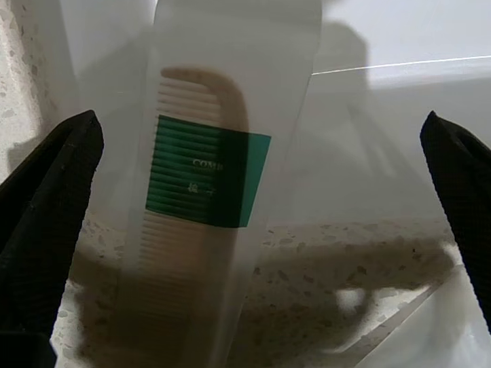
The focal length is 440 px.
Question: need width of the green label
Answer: Approximately 3 cm.

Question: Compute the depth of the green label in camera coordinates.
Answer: Approximately 11 cm.

